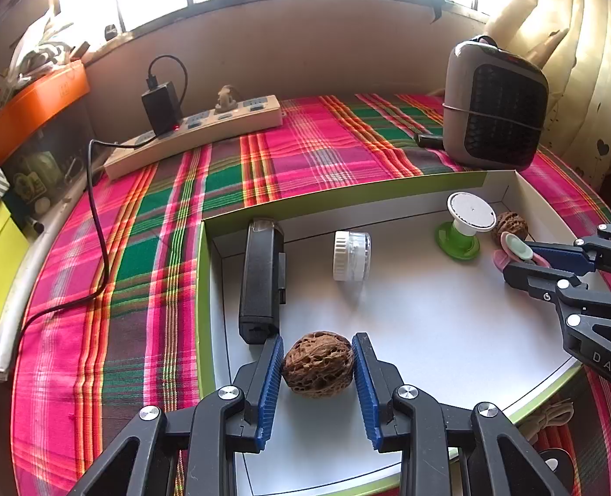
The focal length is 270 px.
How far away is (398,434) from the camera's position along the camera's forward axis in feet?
0.191

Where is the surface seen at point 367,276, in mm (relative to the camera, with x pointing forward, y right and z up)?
(141, 33, -15)

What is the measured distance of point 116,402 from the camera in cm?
11.1

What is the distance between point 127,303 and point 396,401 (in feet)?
0.585

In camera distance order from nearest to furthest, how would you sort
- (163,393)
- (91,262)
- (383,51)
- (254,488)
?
(254,488) → (163,393) → (91,262) → (383,51)

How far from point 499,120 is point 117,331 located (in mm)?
357

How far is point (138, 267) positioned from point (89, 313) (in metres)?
0.057

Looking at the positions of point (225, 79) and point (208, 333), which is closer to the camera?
point (208, 333)

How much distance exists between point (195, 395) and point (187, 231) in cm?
12.6

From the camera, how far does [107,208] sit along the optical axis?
24.9 centimetres

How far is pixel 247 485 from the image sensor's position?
0.272 ft

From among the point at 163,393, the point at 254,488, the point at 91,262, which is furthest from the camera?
the point at 91,262

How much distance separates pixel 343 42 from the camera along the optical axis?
37.6 cm

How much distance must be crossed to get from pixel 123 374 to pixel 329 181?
0.686 feet

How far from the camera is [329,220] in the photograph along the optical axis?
16.9cm

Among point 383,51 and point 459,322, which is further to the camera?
point 383,51

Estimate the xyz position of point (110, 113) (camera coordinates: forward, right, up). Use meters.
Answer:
(0.379, -0.385, 0.277)

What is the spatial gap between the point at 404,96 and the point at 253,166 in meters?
0.342

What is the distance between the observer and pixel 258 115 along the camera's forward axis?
0.301 m

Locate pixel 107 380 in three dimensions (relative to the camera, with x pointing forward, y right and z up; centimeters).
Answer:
(11.9, -12.6, -7.8)

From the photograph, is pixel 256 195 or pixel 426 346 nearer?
pixel 426 346

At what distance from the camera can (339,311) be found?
0.459 feet

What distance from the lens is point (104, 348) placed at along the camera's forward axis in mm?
135
